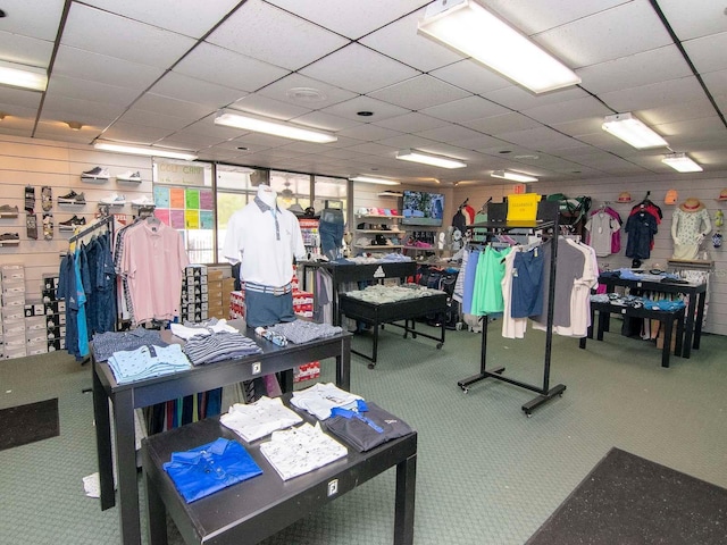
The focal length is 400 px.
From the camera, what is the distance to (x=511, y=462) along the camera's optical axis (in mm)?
2918

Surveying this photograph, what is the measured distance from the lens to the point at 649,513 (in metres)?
2.41

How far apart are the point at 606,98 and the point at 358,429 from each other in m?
3.21

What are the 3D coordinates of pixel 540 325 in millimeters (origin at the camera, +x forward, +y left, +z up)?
(3924, -1716, -513)

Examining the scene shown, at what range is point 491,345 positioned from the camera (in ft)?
18.8

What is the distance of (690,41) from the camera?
7.35 ft

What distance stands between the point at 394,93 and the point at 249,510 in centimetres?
297

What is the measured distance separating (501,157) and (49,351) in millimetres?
6575

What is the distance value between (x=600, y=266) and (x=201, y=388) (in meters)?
8.28

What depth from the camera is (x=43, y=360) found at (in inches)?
189

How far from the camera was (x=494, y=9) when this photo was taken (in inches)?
78.3

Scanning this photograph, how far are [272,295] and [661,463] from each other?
3108 mm

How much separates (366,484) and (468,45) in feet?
8.94

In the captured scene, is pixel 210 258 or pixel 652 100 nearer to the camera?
pixel 652 100

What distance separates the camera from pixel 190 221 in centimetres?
668

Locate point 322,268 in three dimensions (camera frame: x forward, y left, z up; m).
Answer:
(5.34, 0.55, 0.05)

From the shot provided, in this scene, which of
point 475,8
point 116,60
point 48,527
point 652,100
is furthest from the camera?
point 652,100

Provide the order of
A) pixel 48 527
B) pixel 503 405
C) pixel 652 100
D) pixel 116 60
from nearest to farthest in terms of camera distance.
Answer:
pixel 48 527, pixel 116 60, pixel 652 100, pixel 503 405

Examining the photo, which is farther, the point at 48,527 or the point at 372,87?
the point at 372,87

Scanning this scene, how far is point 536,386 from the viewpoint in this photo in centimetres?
418

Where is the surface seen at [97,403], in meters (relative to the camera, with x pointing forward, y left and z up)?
(2.28, 1.50, -0.74)

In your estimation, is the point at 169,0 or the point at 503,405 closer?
the point at 169,0

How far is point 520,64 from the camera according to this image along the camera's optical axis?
2.50 meters
